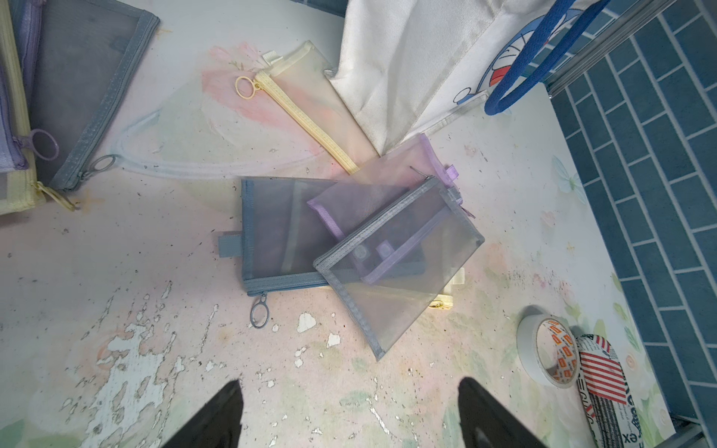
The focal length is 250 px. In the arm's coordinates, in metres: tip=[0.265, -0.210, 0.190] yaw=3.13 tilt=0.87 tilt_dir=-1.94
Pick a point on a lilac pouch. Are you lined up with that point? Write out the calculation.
Lilac pouch: pixel (368, 193)
Where the gripper would land, going straight down: (282, 350)
Error right in the picture ≈ 0.095 m
Error up in the picture ≈ 0.178 m
Picture right, in the arm's axes = (cos(yaw), sin(yaw)) = (cos(3.13), sin(3.13)) = (-1.000, 0.012)
Picture up, in the arm's axes = (-sin(yaw), cos(yaw)) = (-0.012, -1.000)
Move = error right * picture right + error up * picture up = 0.095 * (-1.000, 0.012) + 0.178 * (-0.012, -1.000) = (-0.097, -0.177) m
New position = tip + move = (0.265, -0.210) + (-0.097, -0.177) = (0.168, -0.387) m
Distance to move = sqrt((-0.097)^2 + (-0.177)^2) = 0.202 m
Lined up (within 0.02 m)? 0.202 >= 0.02, so no
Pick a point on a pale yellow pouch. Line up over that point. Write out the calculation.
Pale yellow pouch: pixel (310, 105)
Where the gripper would land, going straight down: (282, 350)
Error right in the picture ≈ 0.015 m
Error up in the picture ≈ 0.297 m
Picture right, in the arm's axes = (cos(yaw), sin(yaw)) = (cos(3.13), sin(3.13)) = (-1.000, 0.012)
Picture up, in the arm's axes = (-sin(yaw), cos(yaw)) = (-0.012, -1.000)
Move = error right * picture right + error up * picture up = 0.015 * (-1.000, 0.012) + 0.297 * (-0.012, -1.000) = (-0.019, -0.297) m
New position = tip + move = (0.265, -0.210) + (-0.019, -0.297) = (0.246, -0.507) m
Distance to move = sqrt((-0.019)^2 + (-0.297)^2) = 0.298 m
Lined up before the move (within 0.02 m)? 0.298 >= 0.02, so no
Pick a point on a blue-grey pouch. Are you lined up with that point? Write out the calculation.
Blue-grey pouch: pixel (279, 232)
Where the gripper would land, going straight down: (282, 350)
Error right in the picture ≈ -0.013 m
Error up in the picture ≈ 0.116 m
Picture right, in the arm's axes = (cos(yaw), sin(yaw)) = (cos(3.13), sin(3.13)) = (-1.000, 0.012)
Picture up, in the arm's axes = (-sin(yaw), cos(yaw)) = (-0.012, -1.000)
Move = error right * picture right + error up * picture up = -0.013 * (-1.000, 0.012) + 0.116 * (-0.012, -1.000) = (0.012, -0.116) m
New position = tip + move = (0.265, -0.210) + (0.012, -0.116) = (0.277, -0.326) m
Distance to move = sqrt(0.012^2 + (-0.116)^2) = 0.117 m
Lined up (within 0.02 m)? 0.117 >= 0.02, so no
